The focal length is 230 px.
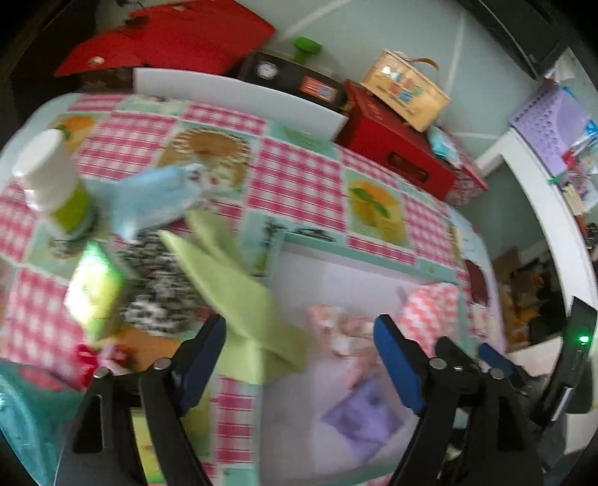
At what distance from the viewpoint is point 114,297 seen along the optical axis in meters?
0.114

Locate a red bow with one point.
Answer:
(93, 363)

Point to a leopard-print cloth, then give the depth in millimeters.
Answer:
[157, 284], 138 millimeters

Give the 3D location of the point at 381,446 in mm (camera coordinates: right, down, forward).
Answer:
(82, 185, 156)

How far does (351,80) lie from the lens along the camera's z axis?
483mm

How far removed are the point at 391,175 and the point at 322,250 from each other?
0.847ft

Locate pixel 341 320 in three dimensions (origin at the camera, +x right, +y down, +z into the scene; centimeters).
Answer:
(3.6, 5.4, 18.7)

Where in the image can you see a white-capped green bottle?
[52, 183]

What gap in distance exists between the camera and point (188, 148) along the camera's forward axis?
0.232 metres

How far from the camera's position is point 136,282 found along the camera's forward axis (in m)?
0.134

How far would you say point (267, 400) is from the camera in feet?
0.523

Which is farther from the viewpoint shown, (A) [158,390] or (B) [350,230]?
(B) [350,230]

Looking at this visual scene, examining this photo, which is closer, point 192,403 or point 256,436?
point 192,403

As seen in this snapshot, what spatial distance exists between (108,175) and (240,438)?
0.965ft

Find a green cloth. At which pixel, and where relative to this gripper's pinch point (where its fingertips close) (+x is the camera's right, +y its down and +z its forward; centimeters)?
[232, 284], offset (-4.6, -1.5, 2.6)

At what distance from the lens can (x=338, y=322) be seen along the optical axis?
0.184 metres

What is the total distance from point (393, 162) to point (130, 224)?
495 millimetres

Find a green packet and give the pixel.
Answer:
[93,292]

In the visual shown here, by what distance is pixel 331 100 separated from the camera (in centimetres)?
33.3

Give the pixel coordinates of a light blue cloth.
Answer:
[153,198]

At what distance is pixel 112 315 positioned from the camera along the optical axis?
0.119 metres

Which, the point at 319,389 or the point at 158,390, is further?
the point at 319,389

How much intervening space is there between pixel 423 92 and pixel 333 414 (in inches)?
24.37
